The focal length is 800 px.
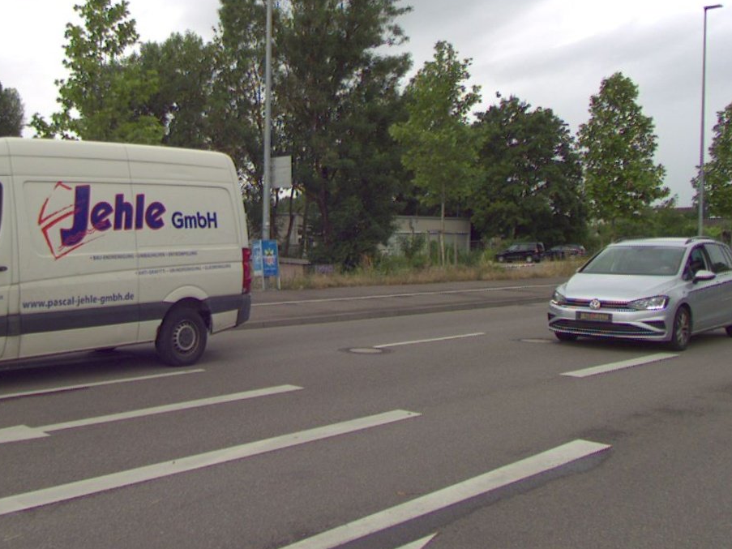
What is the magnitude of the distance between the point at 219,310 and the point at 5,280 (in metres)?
3.12

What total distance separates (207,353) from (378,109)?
32.7 m

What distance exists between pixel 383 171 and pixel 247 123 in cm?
807

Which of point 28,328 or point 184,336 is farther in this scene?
point 184,336

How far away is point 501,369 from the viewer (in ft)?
32.3

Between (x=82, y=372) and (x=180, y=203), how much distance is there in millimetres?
2280

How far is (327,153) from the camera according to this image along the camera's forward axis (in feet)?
125

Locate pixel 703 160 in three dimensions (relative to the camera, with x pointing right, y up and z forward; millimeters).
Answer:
(17566, 5915, 47373)

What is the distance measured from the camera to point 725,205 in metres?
47.0

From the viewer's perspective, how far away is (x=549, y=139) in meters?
81.9

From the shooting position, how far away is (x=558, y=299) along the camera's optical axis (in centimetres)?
1296

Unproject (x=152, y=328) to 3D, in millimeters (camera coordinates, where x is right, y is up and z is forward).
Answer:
(-2482, -612, 9197)

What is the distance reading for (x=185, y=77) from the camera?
40.8 m

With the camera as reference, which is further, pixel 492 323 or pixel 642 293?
pixel 492 323

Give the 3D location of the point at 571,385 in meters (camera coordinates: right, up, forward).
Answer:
(2.03, -1.08, 8.87)

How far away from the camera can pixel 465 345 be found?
12042 millimetres

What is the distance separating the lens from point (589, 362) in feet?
34.7

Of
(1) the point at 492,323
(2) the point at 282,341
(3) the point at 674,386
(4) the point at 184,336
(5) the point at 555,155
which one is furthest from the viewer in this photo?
(5) the point at 555,155

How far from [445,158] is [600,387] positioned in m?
19.9

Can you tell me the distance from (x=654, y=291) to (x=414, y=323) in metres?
4.39

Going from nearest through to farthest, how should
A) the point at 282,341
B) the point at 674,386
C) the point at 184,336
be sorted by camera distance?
the point at 674,386
the point at 184,336
the point at 282,341

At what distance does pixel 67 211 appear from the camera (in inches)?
325

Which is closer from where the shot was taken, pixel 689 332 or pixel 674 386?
pixel 674 386
